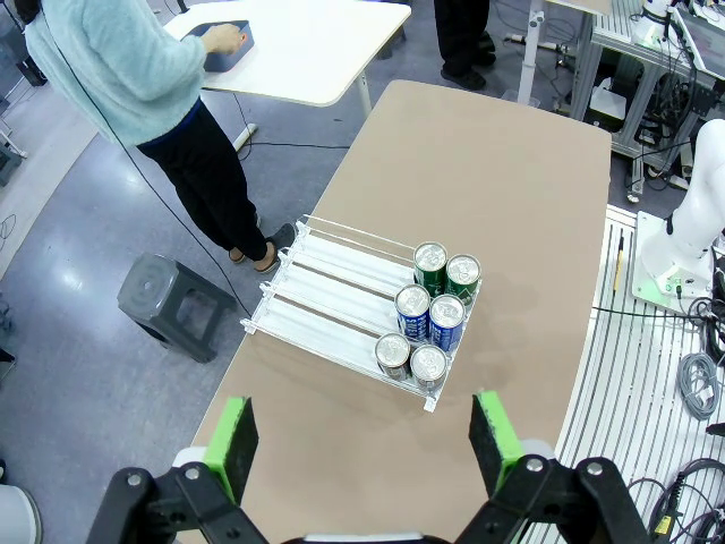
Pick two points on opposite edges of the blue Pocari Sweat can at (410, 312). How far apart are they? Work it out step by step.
Actual size ≈ 4.4 cm
Endpoints: (398, 312), (428, 312)
Size in pixels = 428 − 398 = 30 px
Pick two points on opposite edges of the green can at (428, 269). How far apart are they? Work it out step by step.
Actual size ≈ 4.6 cm
Endpoints: (415, 269), (445, 269)
Size in pixels = 445 − 415 = 30 px
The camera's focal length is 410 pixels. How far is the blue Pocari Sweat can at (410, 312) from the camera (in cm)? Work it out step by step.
Distance = focal length × actual size ÷ size in pixels = 410 × 4.4 ÷ 30 = 60.1 cm
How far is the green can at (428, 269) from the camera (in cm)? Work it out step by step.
Distance = focal length × actual size ÷ size in pixels = 410 × 4.6 ÷ 30 = 62.9 cm
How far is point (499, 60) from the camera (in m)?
2.350
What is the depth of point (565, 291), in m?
0.701
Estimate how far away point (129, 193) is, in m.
2.276
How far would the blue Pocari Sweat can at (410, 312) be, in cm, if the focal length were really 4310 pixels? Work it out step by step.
Distance = focal length × actual size ÷ size in pixels = 4310 × 4.4 ÷ 30 = 632.1 cm
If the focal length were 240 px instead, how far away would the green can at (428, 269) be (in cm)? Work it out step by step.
Distance = focal length × actual size ÷ size in pixels = 240 × 4.6 ÷ 30 = 36.8 cm
